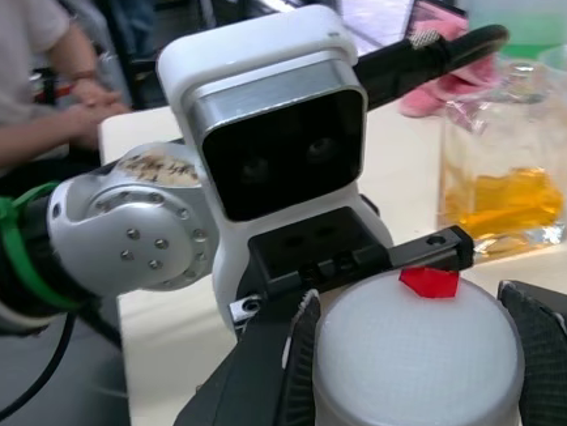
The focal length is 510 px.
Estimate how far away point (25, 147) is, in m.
0.876
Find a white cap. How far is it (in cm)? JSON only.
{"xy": [418, 382], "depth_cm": 8.2}
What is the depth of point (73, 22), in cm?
95.7
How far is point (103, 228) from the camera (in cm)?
21.2
